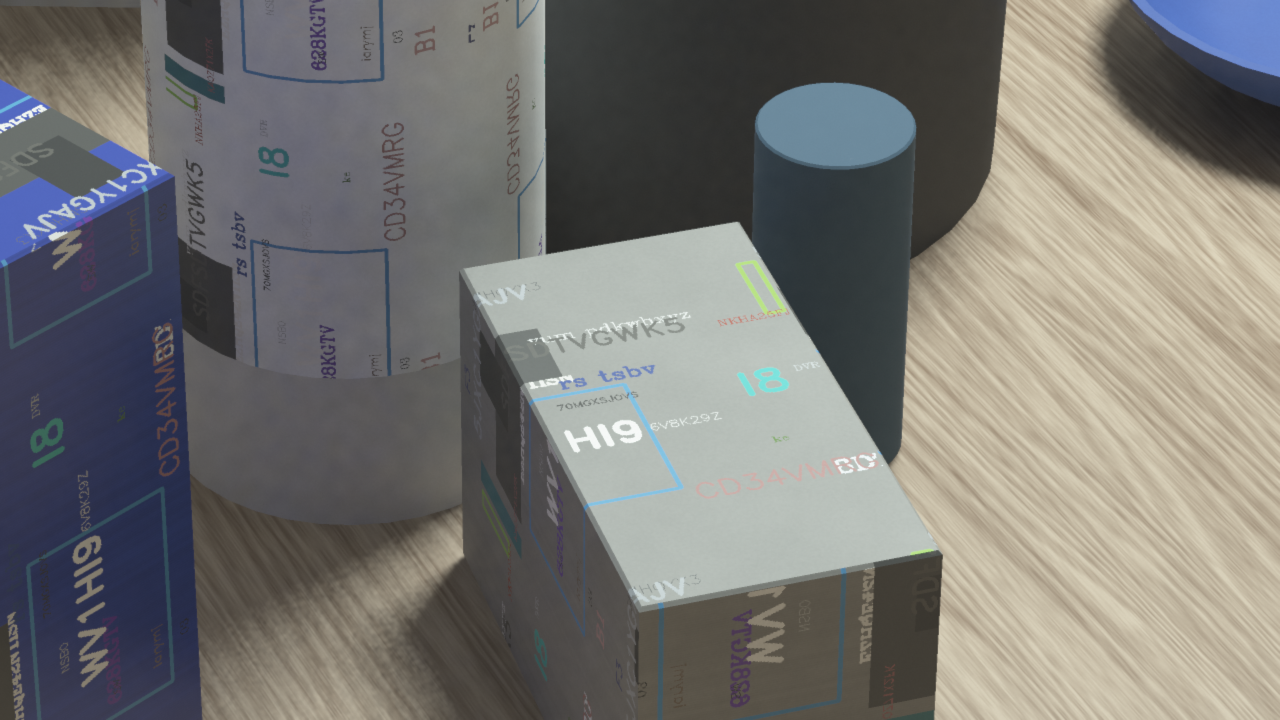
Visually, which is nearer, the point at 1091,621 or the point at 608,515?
the point at 608,515

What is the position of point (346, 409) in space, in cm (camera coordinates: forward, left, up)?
(113.6, 6.5, -1.1)

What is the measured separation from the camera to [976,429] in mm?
1186

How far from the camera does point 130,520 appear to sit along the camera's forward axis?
100.4cm

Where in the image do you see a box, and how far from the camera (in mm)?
(683, 495), 1034 mm

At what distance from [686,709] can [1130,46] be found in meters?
0.358

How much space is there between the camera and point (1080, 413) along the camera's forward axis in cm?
119.2

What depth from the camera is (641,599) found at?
3.301 feet

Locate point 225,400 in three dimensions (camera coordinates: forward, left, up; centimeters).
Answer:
(114.5, 9.2, -0.9)

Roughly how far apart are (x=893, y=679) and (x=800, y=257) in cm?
13.3

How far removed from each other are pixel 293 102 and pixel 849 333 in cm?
14.0

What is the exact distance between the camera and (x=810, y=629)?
102.0 cm

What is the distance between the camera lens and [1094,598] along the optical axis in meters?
1.134

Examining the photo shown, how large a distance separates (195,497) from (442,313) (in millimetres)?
78

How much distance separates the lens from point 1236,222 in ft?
4.129

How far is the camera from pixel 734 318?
3.563ft

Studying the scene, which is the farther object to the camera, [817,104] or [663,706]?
[817,104]

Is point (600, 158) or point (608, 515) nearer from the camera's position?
point (608, 515)
